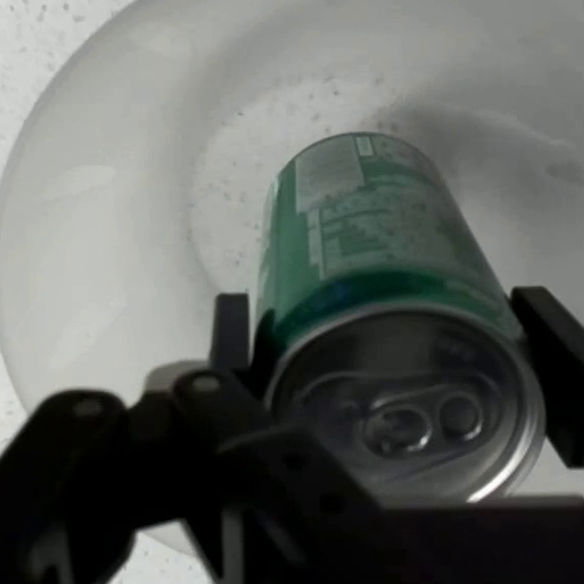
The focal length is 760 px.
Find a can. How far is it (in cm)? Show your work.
Location: (389, 334)
Edges: (266, 360), (501, 289)
Span in the image = √((501 - 266)² + (360 - 289)²) = 245 px
Physical span ≈ 4.8 cm
Distance = focal length × physical span / span in the image = 760 × 4.8 / 245 = 14.9 cm
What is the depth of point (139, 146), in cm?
27.4
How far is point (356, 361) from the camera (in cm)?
14.0
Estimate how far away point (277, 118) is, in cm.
27.8
